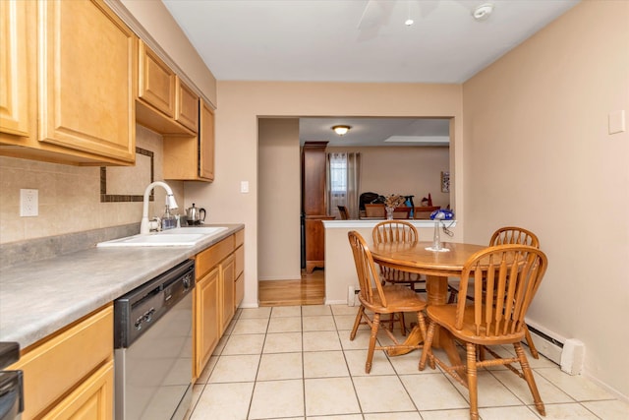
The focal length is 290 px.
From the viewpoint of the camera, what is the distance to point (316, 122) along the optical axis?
185 inches

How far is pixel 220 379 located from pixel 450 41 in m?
3.02

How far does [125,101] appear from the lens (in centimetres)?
146

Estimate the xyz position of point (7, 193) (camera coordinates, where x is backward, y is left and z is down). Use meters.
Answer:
(-1.19, 1.26, -0.07)

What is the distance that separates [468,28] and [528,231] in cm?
158

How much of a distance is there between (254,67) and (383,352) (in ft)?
8.92

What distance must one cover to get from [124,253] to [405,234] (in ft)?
8.13

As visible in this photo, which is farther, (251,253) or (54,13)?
(251,253)

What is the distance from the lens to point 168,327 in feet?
4.10

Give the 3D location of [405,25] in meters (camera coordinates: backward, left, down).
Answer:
(-2.09, -0.65, -1.33)

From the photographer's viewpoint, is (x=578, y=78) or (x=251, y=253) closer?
(x=578, y=78)

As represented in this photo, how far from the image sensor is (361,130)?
532cm

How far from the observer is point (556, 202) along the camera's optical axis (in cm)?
206

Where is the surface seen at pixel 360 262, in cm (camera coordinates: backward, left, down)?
(-201, -32, 36)

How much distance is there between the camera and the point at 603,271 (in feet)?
5.72

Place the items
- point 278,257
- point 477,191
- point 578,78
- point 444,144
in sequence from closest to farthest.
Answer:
point 578,78 → point 477,191 → point 278,257 → point 444,144

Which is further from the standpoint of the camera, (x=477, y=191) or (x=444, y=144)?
(x=444, y=144)

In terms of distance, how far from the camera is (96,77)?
1.25 metres

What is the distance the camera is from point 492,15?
2029 mm

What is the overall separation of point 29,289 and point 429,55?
301 centimetres

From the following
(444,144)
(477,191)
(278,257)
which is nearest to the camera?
(477,191)

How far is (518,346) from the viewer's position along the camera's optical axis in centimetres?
156

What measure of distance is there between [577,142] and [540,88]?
555mm
